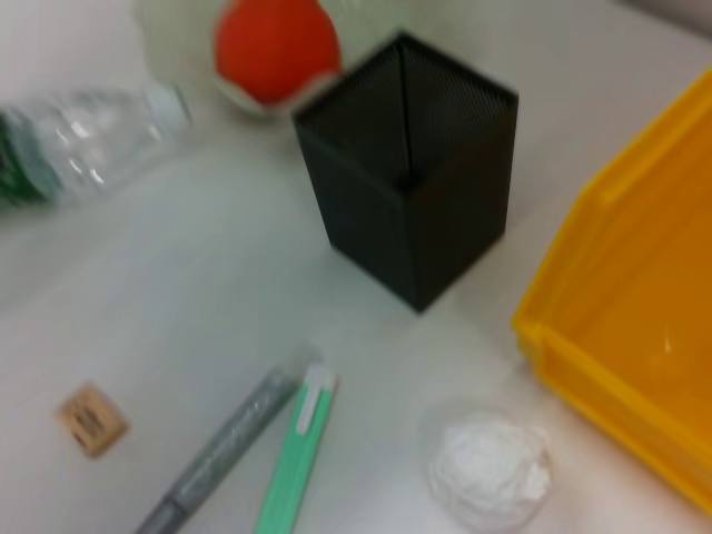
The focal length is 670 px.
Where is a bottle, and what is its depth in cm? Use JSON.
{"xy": [72, 145], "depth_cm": 41.8}
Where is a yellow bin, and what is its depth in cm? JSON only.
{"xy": [614, 316], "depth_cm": 34.7}
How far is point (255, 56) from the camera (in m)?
0.416
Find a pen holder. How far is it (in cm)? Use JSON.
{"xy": [406, 144], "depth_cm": 36.0}
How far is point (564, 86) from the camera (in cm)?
44.0
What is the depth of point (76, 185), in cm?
43.5
